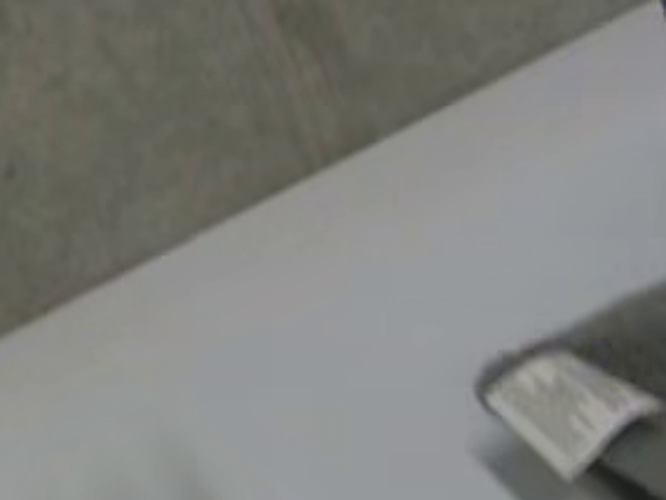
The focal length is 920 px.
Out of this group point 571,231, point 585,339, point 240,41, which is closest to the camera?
point 585,339

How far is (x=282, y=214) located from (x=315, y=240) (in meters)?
0.070

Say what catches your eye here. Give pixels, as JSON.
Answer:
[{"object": "label", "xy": [573, 411]}]

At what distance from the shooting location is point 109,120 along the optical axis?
621 millimetres

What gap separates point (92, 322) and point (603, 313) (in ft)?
1.060

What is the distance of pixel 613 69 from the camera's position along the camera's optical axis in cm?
67.8

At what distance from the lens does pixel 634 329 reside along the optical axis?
15.00 inches

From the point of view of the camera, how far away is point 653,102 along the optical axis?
598 millimetres

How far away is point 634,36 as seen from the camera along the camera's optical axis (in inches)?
28.58

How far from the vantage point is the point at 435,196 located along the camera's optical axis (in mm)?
584

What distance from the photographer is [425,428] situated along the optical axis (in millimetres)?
371

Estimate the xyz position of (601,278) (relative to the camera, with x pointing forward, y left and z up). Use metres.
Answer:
(0.430, -0.117, -0.012)

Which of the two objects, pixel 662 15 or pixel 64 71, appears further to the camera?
pixel 662 15

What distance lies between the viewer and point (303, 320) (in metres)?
0.489

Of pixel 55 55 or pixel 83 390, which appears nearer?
pixel 83 390

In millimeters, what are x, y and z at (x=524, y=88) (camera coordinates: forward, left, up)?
(707, -140, 121)

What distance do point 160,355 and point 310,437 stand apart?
147 millimetres

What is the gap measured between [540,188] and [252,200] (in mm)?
225
